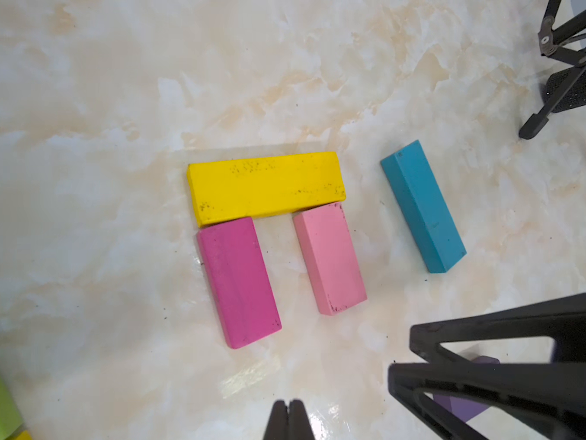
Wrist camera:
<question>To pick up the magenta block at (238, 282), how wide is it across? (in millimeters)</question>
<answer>Something like 30 mm.</answer>
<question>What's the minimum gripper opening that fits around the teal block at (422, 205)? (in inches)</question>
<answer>1.2 in or so.</answer>
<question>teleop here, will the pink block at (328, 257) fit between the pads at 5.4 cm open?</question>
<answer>Yes.</answer>
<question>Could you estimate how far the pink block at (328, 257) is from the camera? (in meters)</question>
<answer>The pink block at (328, 257) sits about 0.172 m away.</answer>
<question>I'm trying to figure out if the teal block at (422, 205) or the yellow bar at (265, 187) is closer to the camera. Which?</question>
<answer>The nearer one is the yellow bar.</answer>
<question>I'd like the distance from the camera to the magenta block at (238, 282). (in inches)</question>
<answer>That's 5.9 in.</answer>
